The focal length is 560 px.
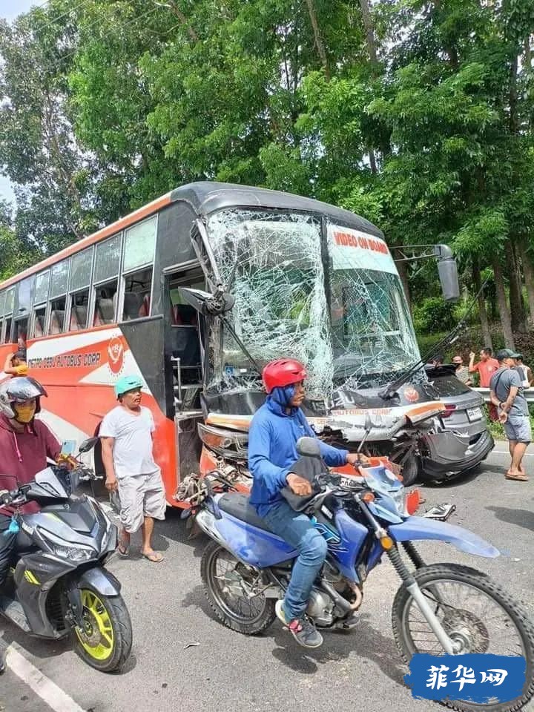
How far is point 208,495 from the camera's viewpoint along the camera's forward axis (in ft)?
12.3

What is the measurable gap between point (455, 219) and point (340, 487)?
32.1ft

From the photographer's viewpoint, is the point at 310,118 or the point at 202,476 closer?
the point at 202,476

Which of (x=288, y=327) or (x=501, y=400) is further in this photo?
(x=501, y=400)

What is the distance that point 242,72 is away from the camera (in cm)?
1215

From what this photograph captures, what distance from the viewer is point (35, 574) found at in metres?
3.28

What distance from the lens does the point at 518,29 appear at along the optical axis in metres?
9.66

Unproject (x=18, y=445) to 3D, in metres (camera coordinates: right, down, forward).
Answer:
(-1.65, 0.59, 3.75)

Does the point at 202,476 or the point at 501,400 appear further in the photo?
the point at 501,400

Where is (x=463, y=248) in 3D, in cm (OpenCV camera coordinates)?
(353, -192, 1012)

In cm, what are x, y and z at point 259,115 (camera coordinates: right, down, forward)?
(-17, -586, 1373)

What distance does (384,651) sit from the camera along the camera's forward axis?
3.29 metres

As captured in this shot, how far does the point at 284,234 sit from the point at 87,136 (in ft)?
43.4

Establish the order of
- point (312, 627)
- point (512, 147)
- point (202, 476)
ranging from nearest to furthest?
point (312, 627)
point (202, 476)
point (512, 147)

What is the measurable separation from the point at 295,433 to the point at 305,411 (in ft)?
5.90

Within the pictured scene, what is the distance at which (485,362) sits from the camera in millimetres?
11016

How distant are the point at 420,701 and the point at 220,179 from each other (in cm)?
1182

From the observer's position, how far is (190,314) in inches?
229

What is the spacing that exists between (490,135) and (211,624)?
33.6 ft

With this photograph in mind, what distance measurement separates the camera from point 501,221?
32.8 feet

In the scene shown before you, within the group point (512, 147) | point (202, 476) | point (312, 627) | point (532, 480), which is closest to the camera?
point (312, 627)

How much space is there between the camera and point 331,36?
1291cm

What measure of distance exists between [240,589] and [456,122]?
901 cm
